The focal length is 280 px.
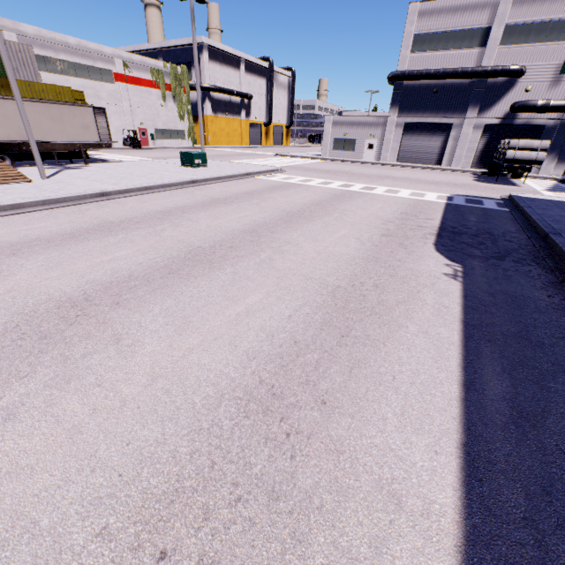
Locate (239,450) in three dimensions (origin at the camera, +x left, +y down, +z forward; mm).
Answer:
(403, 1585, 2662)

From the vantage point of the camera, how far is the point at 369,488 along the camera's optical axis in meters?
2.42

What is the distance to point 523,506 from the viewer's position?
2.36 meters

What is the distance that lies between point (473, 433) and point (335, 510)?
1.71 meters

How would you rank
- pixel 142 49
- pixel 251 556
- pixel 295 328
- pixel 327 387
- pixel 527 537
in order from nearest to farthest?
pixel 251 556 → pixel 527 537 → pixel 327 387 → pixel 295 328 → pixel 142 49

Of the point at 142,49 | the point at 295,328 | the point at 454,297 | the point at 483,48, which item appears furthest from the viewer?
the point at 142,49

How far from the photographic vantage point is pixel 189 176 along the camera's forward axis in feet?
54.6

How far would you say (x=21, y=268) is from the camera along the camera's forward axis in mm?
5750

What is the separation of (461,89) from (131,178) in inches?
1329

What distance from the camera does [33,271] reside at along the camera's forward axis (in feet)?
18.6

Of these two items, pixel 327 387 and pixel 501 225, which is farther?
pixel 501 225

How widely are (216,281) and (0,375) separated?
327 cm

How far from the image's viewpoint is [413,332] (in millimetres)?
4438

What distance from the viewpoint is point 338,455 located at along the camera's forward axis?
2.66 m

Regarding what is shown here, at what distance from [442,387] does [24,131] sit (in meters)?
26.8

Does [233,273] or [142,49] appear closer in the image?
[233,273]

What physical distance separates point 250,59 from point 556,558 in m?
70.2

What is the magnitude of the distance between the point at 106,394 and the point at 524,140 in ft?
93.8

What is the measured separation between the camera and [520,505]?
2.36 metres

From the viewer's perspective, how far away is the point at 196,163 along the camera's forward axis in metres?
20.3

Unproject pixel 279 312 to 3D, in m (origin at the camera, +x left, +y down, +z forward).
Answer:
(0.05, 0.50, 4.77)

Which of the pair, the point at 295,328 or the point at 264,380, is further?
the point at 295,328

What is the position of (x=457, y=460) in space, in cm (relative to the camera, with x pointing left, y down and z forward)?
(-166, 168, 267)
